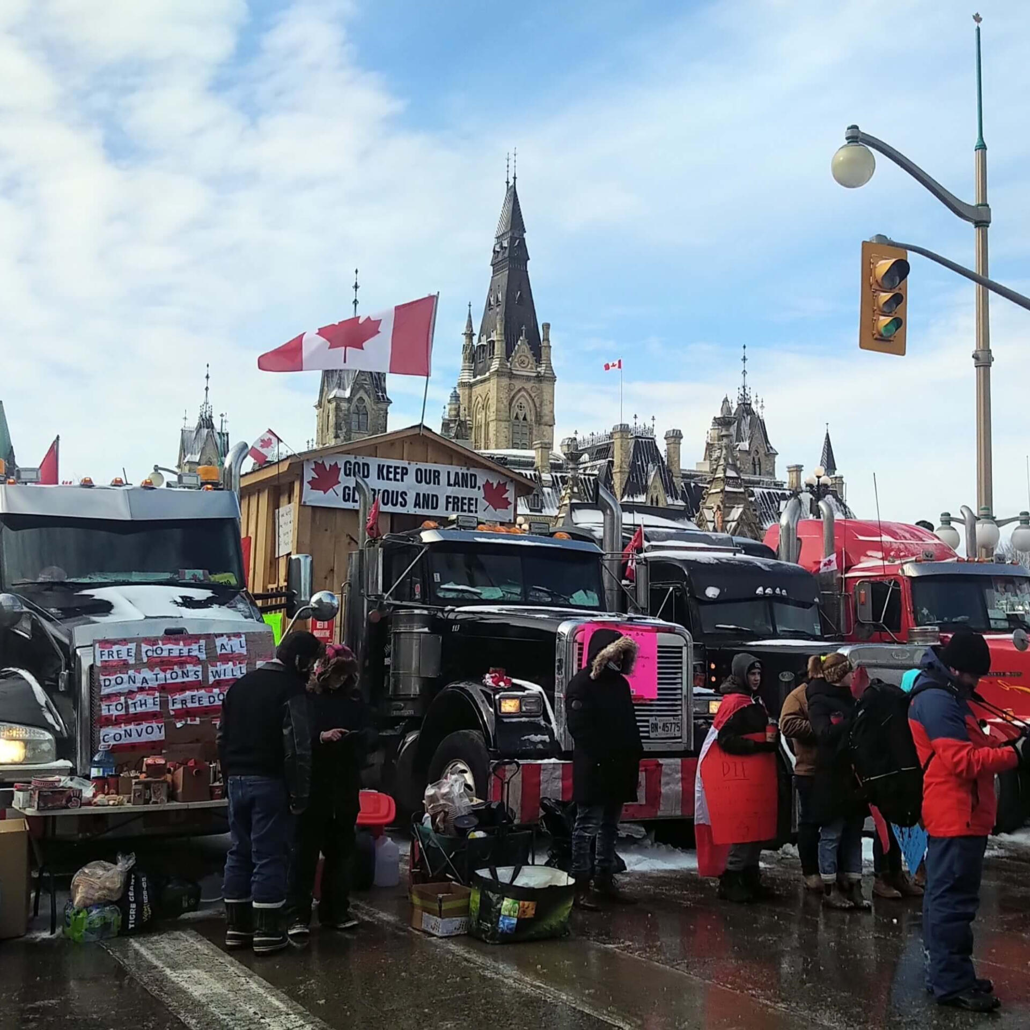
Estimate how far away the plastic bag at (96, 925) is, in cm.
700.0
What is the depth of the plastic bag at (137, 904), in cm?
716.0
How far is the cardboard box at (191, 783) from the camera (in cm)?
808.6
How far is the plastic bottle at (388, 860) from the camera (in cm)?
882.0
